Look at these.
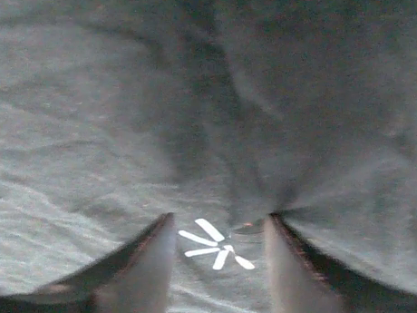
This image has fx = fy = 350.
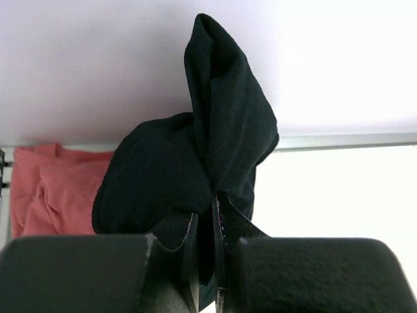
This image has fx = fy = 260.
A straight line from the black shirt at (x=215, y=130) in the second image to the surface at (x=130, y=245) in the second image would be 10.2 centimetres long.
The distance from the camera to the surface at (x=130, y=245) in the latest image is 3.3 centimetres.
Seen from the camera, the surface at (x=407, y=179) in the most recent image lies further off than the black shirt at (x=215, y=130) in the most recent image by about 35.9 centimetres.
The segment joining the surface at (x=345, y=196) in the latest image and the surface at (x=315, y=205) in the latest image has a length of 6.5 centimetres.
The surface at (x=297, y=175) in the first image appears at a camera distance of 14.5 centimetres.
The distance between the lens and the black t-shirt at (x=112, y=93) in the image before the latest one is 13.0 centimetres.
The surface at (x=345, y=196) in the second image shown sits 44.5 centimetres from the camera.
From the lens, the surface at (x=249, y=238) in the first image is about 18.1 centimetres away.
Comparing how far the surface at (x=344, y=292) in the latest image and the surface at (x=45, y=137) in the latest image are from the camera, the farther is the surface at (x=45, y=137) in the latest image.
